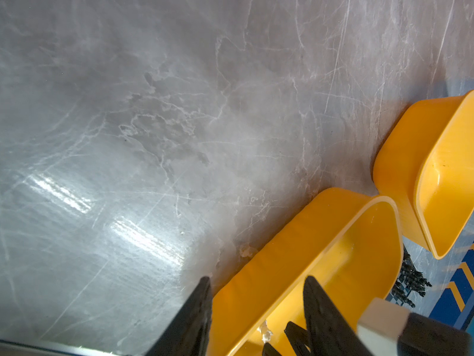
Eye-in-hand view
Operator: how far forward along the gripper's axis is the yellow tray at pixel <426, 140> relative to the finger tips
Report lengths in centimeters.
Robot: Approx. 16 cm.
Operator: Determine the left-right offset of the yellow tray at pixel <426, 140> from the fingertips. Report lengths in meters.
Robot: Right 0.20 m.
